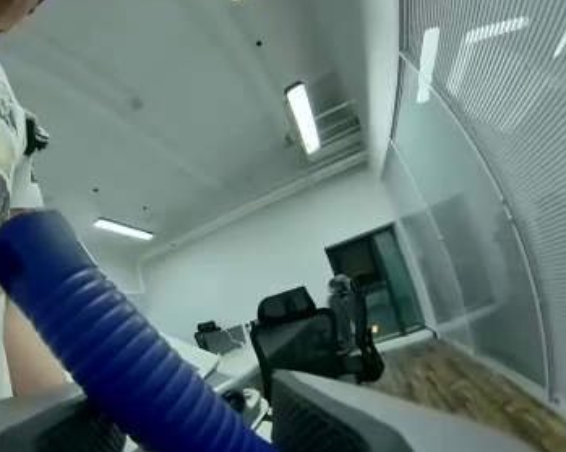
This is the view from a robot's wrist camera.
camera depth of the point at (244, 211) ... 174.5in
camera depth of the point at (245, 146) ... 153.7in
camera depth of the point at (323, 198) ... 171.1in
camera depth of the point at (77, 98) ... 73.6in
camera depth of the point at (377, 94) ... 100.0in
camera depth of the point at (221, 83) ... 108.2in
